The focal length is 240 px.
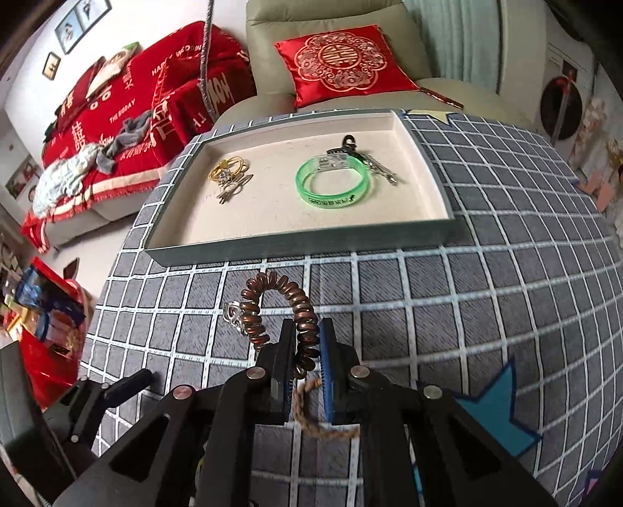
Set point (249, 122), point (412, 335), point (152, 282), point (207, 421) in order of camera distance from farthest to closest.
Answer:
point (249, 122), point (152, 282), point (412, 335), point (207, 421)

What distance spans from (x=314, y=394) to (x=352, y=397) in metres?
0.09

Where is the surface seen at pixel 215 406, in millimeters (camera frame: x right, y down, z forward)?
(-28, 43, 61)

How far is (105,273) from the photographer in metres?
1.12

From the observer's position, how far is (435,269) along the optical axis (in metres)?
0.17

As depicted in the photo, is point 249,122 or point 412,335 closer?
point 412,335

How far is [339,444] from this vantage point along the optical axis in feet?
0.41

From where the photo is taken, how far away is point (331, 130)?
30.0 cm

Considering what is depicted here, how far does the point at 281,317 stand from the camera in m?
0.18

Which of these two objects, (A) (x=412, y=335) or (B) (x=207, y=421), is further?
(A) (x=412, y=335)

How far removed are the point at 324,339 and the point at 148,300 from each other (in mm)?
220

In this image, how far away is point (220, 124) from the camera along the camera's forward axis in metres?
0.55

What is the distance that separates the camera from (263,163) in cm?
29.0

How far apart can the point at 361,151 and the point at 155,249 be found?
0.26m

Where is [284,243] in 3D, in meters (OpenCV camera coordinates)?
(-0.017, -0.018, 0.189)

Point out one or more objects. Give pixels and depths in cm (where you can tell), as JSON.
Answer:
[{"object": "tray", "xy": [300, 243], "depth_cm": 18.9}, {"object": "copper coil bracelet", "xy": [272, 307]}]

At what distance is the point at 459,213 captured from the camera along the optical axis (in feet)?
0.65

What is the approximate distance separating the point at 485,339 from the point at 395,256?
0.336 feet
